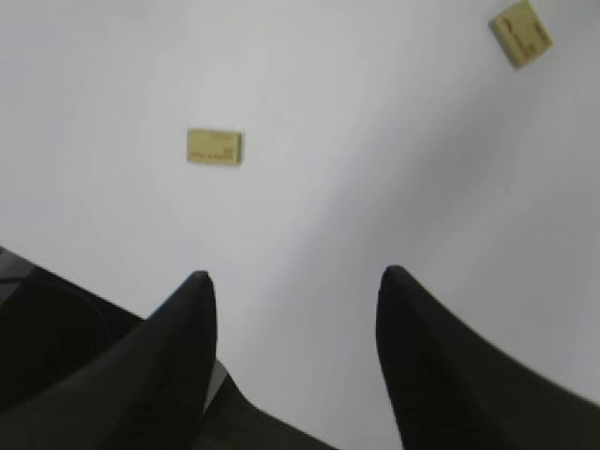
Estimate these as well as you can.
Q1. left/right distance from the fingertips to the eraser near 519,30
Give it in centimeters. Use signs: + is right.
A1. 13.3

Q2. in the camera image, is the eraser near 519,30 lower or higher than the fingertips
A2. higher

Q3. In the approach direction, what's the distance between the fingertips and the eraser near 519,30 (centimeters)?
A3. 18.4

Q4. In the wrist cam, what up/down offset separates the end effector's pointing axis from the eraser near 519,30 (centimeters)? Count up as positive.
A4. 5.5

